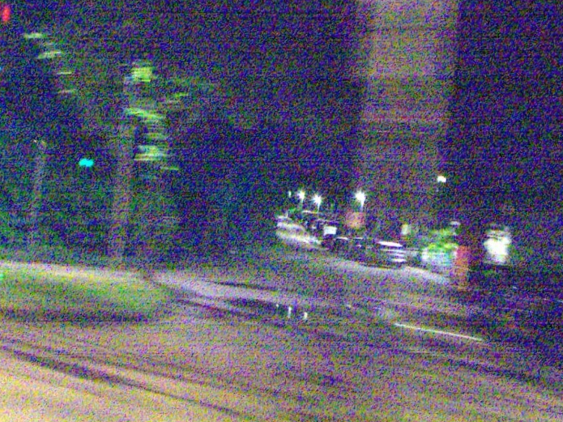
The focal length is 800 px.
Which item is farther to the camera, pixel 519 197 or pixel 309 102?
pixel 519 197

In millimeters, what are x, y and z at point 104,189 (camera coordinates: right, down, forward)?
(-7298, -821, 33335)

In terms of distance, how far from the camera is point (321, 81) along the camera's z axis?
16.7 m

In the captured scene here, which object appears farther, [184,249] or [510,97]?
[184,249]

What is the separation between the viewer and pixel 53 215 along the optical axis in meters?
29.9

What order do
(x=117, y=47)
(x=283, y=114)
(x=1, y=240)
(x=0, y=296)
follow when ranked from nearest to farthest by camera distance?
(x=0, y=296) → (x=117, y=47) → (x=283, y=114) → (x=1, y=240)

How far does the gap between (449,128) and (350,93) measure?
11427 millimetres

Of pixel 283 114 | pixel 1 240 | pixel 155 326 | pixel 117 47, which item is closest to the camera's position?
pixel 155 326

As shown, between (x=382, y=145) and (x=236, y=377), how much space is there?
25.3 meters

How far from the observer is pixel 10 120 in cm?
2837

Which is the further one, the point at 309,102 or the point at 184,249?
the point at 184,249

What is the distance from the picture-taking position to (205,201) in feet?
166

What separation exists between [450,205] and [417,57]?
24496mm

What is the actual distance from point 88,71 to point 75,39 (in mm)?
2870

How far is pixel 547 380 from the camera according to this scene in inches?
464

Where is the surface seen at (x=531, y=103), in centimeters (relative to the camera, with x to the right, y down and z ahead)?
(930, -385, 2975)

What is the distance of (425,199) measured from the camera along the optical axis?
31.1 metres

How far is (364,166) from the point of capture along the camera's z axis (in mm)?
31817

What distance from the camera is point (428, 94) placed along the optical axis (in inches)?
1326

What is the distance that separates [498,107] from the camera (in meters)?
27.7

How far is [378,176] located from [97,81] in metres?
20.2

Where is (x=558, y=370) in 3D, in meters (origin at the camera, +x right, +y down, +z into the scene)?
(4.63, 2.56, 13.17)

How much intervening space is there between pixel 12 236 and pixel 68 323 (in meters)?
19.0
